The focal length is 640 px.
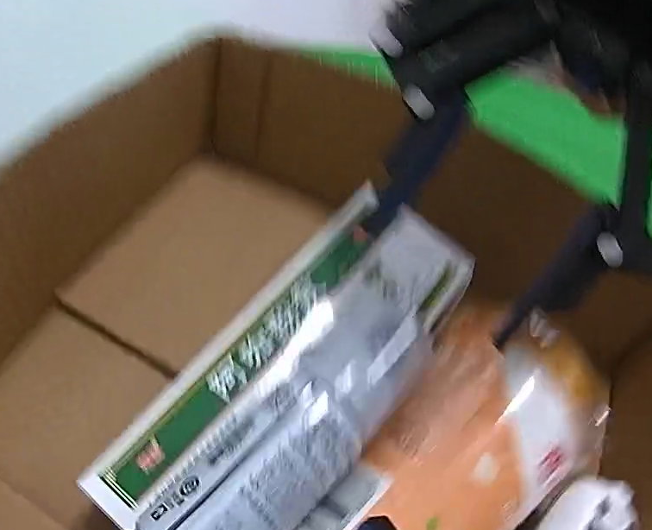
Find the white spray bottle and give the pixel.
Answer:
(275, 460)

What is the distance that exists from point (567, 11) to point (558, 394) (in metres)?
0.155

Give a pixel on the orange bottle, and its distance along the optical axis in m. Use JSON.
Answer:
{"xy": [473, 443], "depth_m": 0.234}

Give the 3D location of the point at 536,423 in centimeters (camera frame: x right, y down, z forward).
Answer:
(8.7, 6.0, 24.5)

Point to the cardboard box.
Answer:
(16, 218)

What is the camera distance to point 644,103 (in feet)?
0.525

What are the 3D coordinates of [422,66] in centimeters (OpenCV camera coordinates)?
(3.1, -6.2, 19.2)

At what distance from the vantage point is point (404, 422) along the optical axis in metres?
0.238

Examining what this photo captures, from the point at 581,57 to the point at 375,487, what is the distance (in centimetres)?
15.9

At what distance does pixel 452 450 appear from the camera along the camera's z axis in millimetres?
232

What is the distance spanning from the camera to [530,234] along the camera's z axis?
320 millimetres

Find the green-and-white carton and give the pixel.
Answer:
(275, 331)

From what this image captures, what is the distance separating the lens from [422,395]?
0.245m

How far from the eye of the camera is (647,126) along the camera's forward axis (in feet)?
0.532

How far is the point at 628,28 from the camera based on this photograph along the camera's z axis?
15.9 cm

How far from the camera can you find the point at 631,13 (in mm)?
159

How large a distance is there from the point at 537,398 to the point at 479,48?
14.1cm
